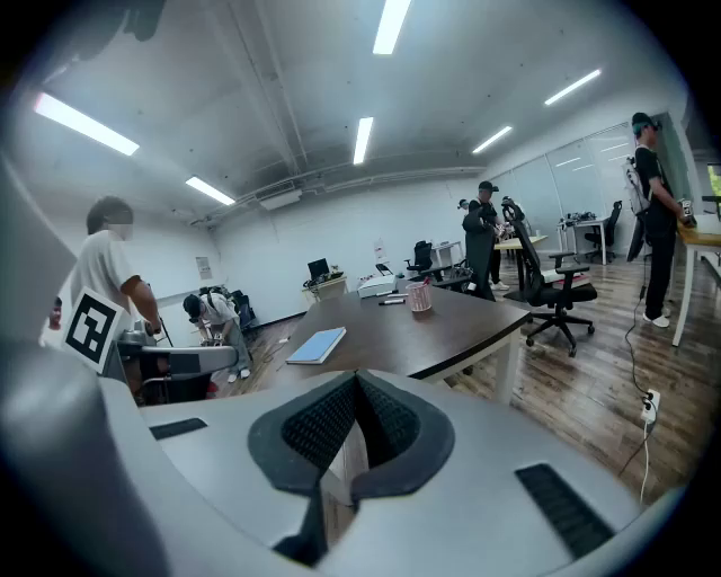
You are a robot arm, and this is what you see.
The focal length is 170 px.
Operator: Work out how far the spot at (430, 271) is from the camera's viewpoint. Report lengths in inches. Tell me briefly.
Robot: The spot at (430, 271) sits 61.3in from the camera.
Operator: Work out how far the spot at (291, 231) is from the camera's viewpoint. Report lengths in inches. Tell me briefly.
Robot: The spot at (291, 231) sits 162.0in from the camera.
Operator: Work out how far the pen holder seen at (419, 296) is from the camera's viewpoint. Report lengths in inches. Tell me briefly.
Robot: The pen holder seen at (419, 296) sits 25.3in from the camera.
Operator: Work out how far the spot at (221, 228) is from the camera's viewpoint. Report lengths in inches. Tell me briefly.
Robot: The spot at (221, 228) sits 153.6in from the camera.
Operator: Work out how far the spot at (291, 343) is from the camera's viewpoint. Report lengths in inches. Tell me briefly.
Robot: The spot at (291, 343) sits 27.9in from the camera.
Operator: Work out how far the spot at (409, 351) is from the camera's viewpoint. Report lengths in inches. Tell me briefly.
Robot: The spot at (409, 351) sits 16.8in from the camera.
